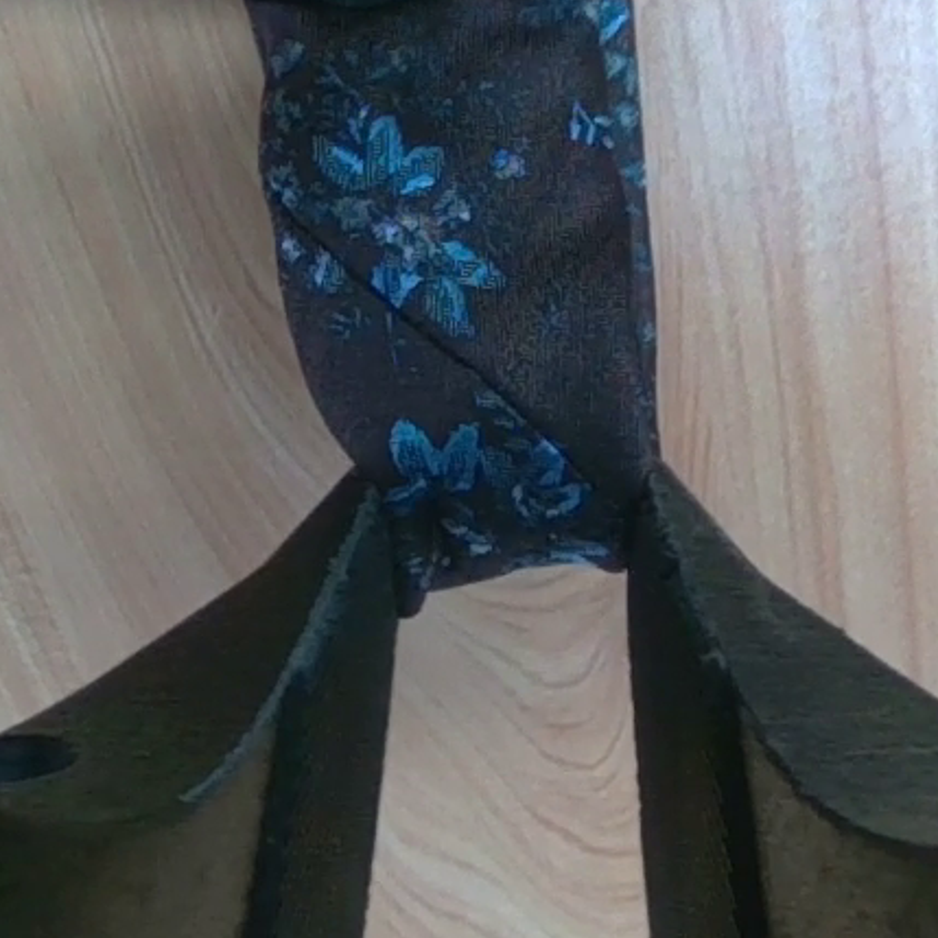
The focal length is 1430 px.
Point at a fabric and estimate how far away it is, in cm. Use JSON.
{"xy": [449, 103], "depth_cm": 13.7}
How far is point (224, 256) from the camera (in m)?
0.17
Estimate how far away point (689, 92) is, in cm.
15.9
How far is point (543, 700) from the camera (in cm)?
18.9
